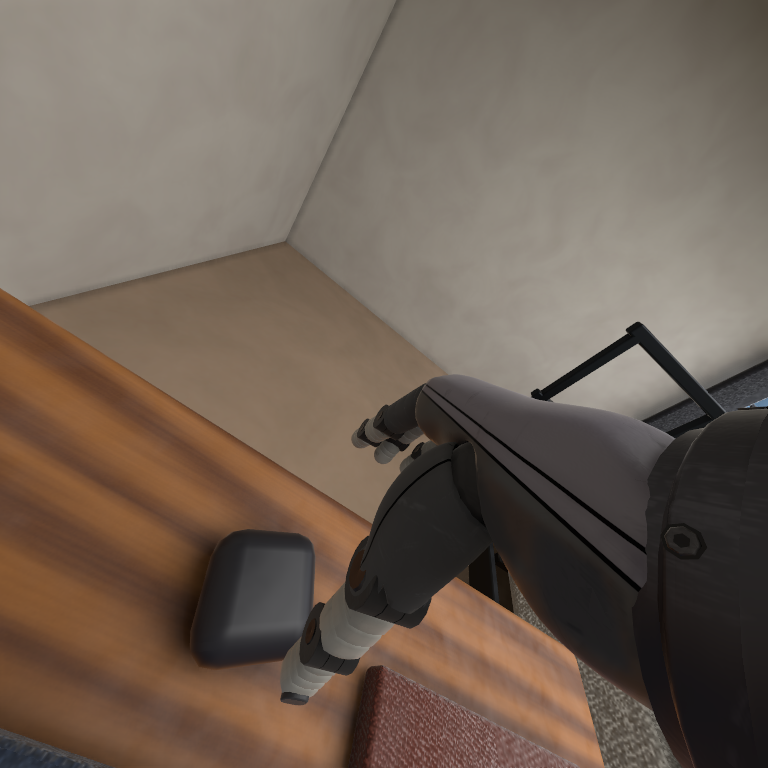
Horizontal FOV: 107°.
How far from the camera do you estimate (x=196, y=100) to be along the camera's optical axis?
101.9 centimetres

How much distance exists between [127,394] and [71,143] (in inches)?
41.70

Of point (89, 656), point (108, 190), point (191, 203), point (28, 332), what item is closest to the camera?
point (89, 656)

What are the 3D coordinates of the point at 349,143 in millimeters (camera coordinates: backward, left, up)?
(-2013, 245, 1708)

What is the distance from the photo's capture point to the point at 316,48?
1.342 m

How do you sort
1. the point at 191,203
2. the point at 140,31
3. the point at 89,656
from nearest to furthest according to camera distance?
the point at 89,656 → the point at 140,31 → the point at 191,203

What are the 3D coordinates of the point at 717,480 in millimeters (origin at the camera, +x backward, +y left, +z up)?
(-35, -41, -12)

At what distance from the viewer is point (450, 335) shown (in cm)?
262.3

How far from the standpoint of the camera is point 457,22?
1614 millimetres

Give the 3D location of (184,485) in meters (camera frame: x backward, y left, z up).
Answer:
(-0.268, 0.189, -0.096)

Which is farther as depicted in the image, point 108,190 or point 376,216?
point 376,216

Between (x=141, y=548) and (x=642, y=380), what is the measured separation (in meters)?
3.339

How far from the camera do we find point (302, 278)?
2256mm

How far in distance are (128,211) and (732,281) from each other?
352.9 centimetres

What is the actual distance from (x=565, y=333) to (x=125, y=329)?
2880 millimetres

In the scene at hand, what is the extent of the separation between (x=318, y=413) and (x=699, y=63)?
276.6cm

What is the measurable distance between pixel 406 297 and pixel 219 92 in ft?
5.564

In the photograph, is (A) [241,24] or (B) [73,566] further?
(A) [241,24]

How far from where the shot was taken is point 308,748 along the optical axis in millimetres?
214

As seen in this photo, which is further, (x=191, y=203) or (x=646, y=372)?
(x=646, y=372)

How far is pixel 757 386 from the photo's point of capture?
2.150m

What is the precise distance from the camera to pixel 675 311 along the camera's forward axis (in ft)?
7.061

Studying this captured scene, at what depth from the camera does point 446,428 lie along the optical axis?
92 mm
